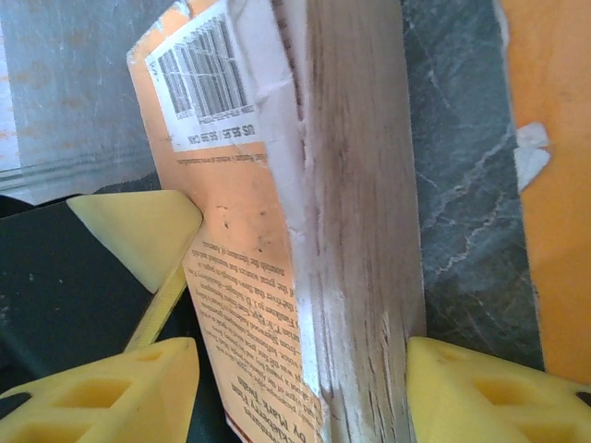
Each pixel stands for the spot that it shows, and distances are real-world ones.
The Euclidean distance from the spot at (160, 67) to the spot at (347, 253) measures 3.4 inches.
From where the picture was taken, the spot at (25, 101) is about 16.1 inches away.
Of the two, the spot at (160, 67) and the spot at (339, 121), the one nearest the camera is the spot at (339, 121).
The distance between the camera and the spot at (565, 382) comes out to 2.6 inches.
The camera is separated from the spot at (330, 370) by 3.2 inches.
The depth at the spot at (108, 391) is 2.8 inches.
